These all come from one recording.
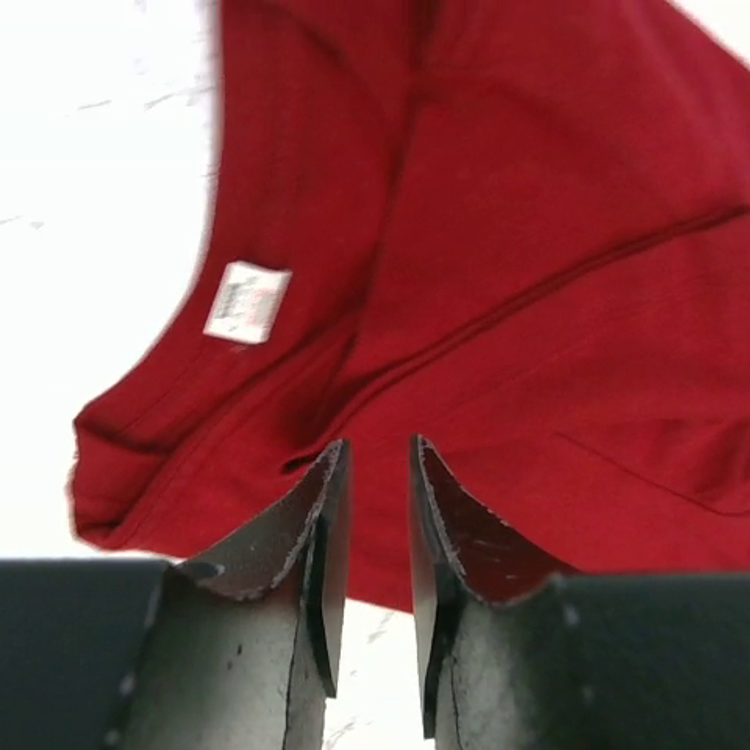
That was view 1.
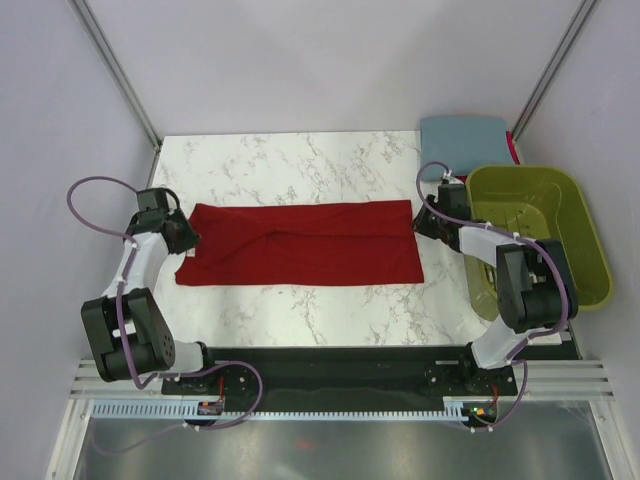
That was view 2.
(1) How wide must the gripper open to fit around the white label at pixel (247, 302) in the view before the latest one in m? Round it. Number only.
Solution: 0.02
